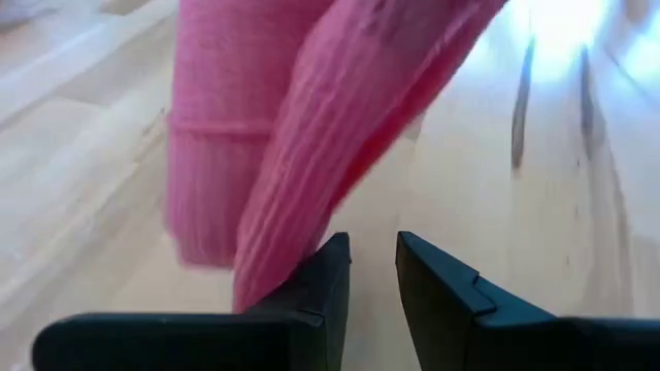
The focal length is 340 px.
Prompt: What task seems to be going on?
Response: The gripper seems to be handling a piece of pink fabric.

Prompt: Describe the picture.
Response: A pink, ribbed piece of fabric hangs by a black two-fingered gripper above a pale wooden surface.

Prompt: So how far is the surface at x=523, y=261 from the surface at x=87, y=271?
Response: 16 cm

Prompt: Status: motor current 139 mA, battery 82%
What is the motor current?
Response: 139 mA

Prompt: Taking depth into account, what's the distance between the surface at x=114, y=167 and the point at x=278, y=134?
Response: 13 cm

